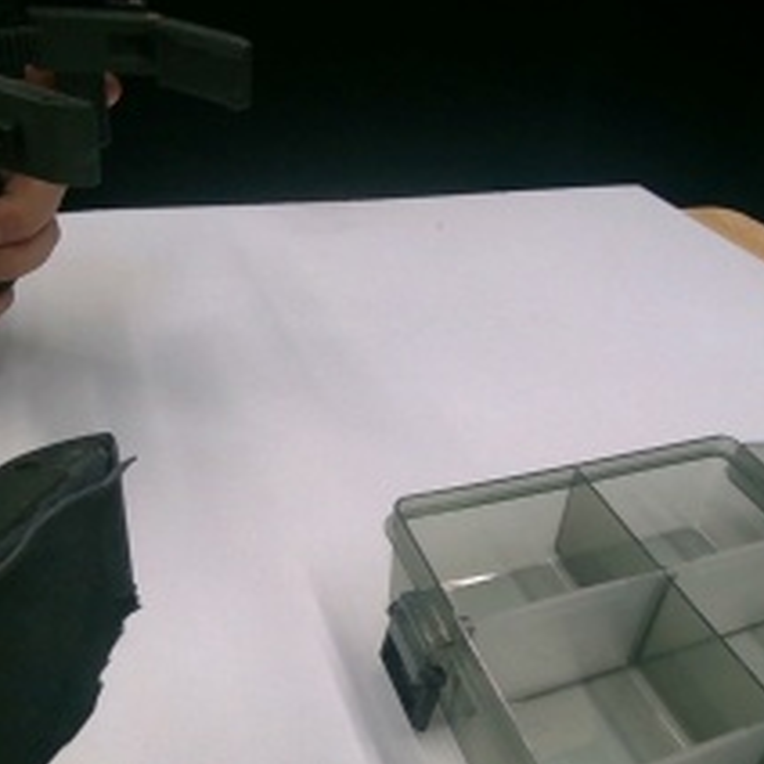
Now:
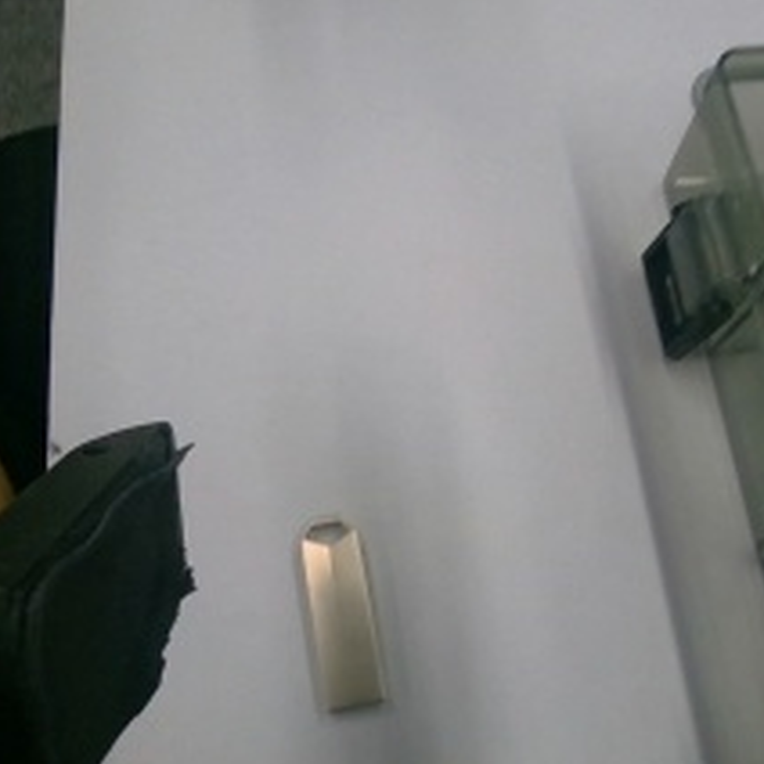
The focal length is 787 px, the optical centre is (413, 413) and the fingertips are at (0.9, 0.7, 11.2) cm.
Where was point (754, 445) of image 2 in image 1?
out of view
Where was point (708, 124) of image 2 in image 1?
[399, 550]
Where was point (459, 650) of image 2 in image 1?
out of view
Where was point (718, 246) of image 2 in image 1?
[420, 626]
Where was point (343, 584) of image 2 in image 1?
out of view
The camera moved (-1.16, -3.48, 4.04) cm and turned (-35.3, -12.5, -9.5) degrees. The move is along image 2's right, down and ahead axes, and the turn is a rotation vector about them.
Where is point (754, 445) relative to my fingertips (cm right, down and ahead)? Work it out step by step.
Same point in image 1: out of view, so can't triangulate
Depth ≈ 16.2 cm
Right of the camera = (x − centre x) × depth / focal length = (754 − 413) × 16.2 / 787 = 7.0 cm
Down from the camera = (y − centre y) × depth / focal length = (445 − 413) × 16.2 / 787 = 0.7 cm
From the fingertips = (right, down, depth) − fingertips = (7.0, 0.7, 16.2) − (0.9, 0.7, 11.2) = (6.1, 0.0, 5.0) cm
Between the fingers? no
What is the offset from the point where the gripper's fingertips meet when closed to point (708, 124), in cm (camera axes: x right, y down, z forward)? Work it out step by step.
Same point in image 1: (399, 550)
Lens distortion: small
With the camera's turn undone = (399, 550) rotated by (35.3, 12.5, 9.5) degrees = (604, 48)
Disparity in x = 604 − 708 = -104 px
Pixels from centre = 604 − 413 = 191 px
Depth = (focal length × move right − pixels from centre × move ahead) / disparity = (787 × (-1.16) − 191 × 4.04) / (-104) = (-912.92 − 771.64) / (-104) = -1684.56 / (-104) = 16.2 cm
Right of the camera = (x − centre x) × depth / focal length = (708 − 413) × 16.2 / 787 = 6.1 cm
Down from the camera = (y − centre y) × depth / focal length = (124 − 413) × 16.2 / 787 = -5.9 cm
From the fingertips = (right, down, depth) − fingertips = (6.1, -5.9, 16.2) − (0.9, 0.7, 11.2) = (5.2, -6.6, 5.0) cm
Between the fingers? no
